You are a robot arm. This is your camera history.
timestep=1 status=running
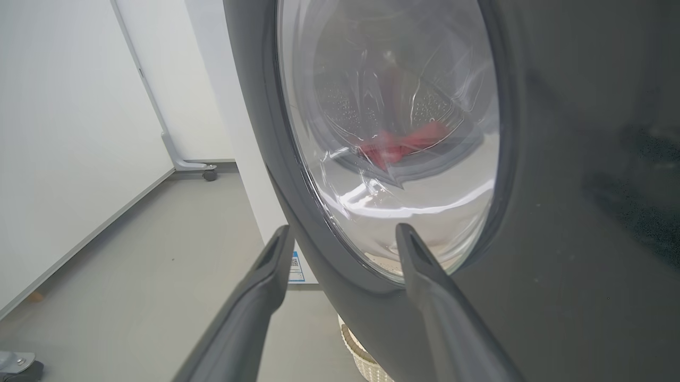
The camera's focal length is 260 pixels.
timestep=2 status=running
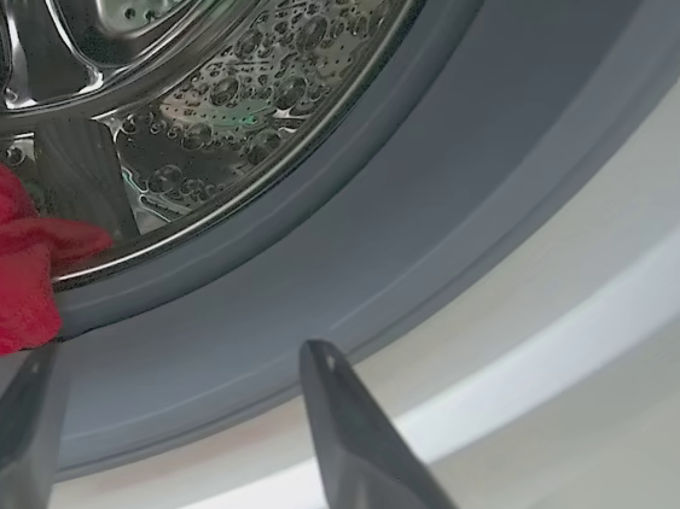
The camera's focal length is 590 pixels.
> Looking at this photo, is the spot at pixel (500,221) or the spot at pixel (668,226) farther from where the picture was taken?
It's the spot at pixel (668,226).
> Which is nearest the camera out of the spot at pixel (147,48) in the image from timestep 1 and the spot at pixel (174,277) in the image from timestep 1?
Looks like the spot at pixel (174,277) in the image from timestep 1.
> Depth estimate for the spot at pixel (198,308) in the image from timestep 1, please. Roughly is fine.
52 cm, roughly.
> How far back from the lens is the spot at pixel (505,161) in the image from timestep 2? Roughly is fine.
16 cm.
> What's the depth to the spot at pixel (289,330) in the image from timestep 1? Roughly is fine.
Roughly 51 cm from the viewpoint.
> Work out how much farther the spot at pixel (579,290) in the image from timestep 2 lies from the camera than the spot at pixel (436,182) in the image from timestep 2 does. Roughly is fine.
Around 4 cm deeper.
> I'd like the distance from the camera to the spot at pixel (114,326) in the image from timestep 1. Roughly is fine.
Estimated at 47 cm.
